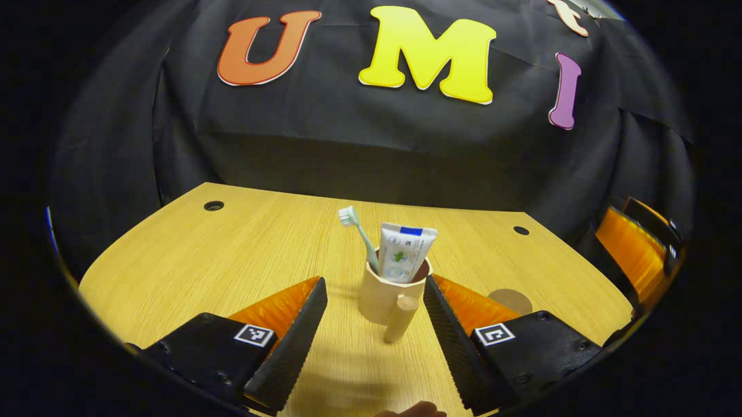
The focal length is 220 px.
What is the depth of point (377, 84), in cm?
44.8
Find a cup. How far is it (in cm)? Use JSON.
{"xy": [383, 292], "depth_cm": 19.0}
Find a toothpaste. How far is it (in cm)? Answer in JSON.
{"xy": [407, 242], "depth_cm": 16.8}
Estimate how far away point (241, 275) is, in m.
0.25
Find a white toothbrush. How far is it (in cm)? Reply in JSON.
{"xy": [349, 220], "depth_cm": 18.1}
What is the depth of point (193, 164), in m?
0.47
